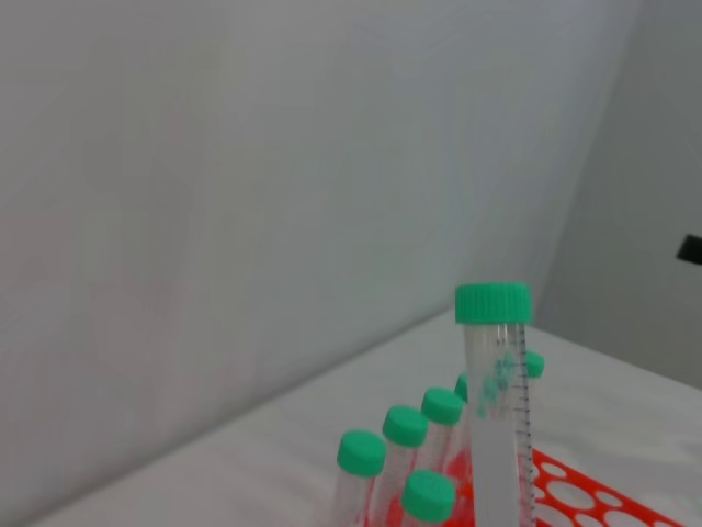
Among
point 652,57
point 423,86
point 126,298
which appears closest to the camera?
point 126,298

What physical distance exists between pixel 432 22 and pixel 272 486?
383 mm

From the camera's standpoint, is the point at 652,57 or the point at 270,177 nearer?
the point at 270,177

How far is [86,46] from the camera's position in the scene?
0.327 meters

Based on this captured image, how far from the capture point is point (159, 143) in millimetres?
380

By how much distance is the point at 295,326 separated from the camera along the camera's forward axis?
55.6 centimetres

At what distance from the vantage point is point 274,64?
0.429m

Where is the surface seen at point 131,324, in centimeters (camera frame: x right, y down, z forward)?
(-13.0, 3.5, 41.0)

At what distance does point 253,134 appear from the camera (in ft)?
1.435

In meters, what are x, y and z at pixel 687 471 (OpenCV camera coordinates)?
(0.303, 0.181, 0.595)

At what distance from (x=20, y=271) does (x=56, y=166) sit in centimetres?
5.6

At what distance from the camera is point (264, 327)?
0.522 metres

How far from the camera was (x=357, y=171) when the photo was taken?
547mm

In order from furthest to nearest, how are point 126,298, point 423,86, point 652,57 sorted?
point 652,57, point 423,86, point 126,298

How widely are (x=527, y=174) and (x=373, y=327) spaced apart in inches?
12.50

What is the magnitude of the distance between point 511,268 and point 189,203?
60.8 cm

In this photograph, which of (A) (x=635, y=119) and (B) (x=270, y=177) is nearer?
(B) (x=270, y=177)

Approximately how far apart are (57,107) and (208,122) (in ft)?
0.318

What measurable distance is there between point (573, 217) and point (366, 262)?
0.536 m

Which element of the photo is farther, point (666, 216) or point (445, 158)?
point (666, 216)

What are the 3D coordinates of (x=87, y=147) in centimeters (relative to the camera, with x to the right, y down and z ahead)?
(-13.1, -6.1, 34.5)

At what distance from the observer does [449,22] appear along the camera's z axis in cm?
57.2

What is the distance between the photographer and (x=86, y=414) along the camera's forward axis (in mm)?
407
